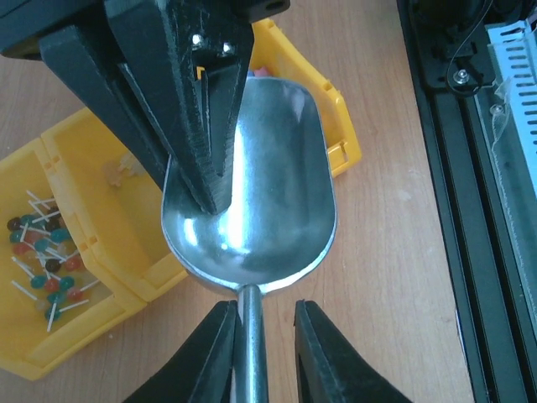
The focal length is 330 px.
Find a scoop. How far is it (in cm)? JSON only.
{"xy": [248, 251], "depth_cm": 12.6}
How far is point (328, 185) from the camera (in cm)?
13.1
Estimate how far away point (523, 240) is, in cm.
29.7
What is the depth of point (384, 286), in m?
0.301
